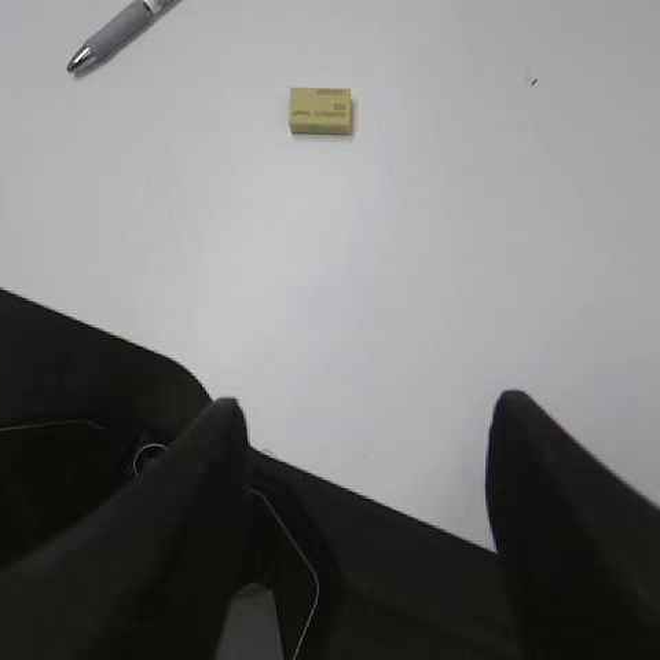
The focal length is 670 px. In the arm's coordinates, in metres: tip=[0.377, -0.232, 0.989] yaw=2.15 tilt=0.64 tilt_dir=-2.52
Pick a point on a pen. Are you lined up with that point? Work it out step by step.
Pen: pixel (120, 33)
Going straight down, the gripper lands at: (377, 448)
Gap right in the image ≈ -0.135 m
Gap up in the image ≈ 0.219 m
Image right, in the arm's axes = (cos(yaw), sin(yaw)) = (cos(2.15), sin(2.15)) = (-0.547, 0.837)
Image up, in the arm's axes = (-sin(yaw), cos(yaw)) = (-0.837, -0.547)
Move = gap right × image right + gap up × image up = -0.135 × (-0.547, 0.837) + 0.219 × (-0.837, -0.547) = (-0.109, -0.233) m
New position = tip + move = (0.377, -0.232) + (-0.109, -0.233) = (0.268, -0.465) m
Distance to move = √((-0.109)² + (-0.233)²) = 0.257 m
Lined up (within 0.02 m)? 0.257 ≥ 0.02, so no
